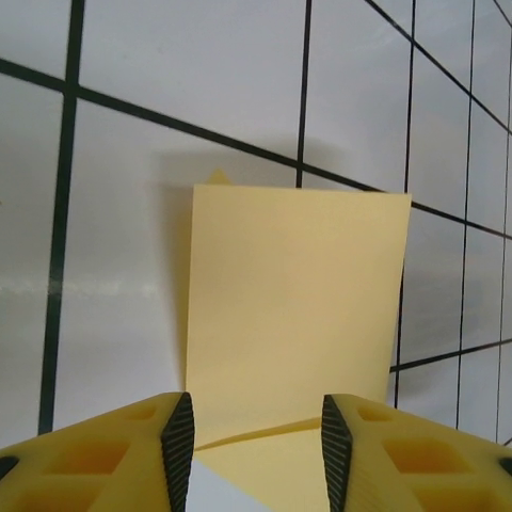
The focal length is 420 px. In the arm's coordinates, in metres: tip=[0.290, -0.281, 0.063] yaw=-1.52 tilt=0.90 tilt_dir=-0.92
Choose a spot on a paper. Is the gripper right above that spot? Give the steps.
Paper: pixel (294, 269)
Where the gripper would land: (132, 367)
Offset right in the image ~ 0.065 m
Offset up in the image ~ 0.030 m
Image right, in the arm's axes = (cos(yaw), sin(yaw)) = (cos(-1.52), sin(-1.52)) = (0.051, -0.999)
Image up, in the arm's axes = (-sin(yaw), cos(yaw)) = (0.999, 0.051)
Move = offset right * image right + offset up * image up = 0.065 * (0.051, -0.999) + 0.030 * (0.999, 0.051) = (0.033, -0.063) m
Target = tip + move = (0.290, -0.281) + (0.033, -0.063) = (0.323, -0.344) m
Length of the move = sqrt(0.033**2 + (-0.063)**2) = 0.071 m
Lined up (within 0.02 m)? 0.071 >= 0.02, so no
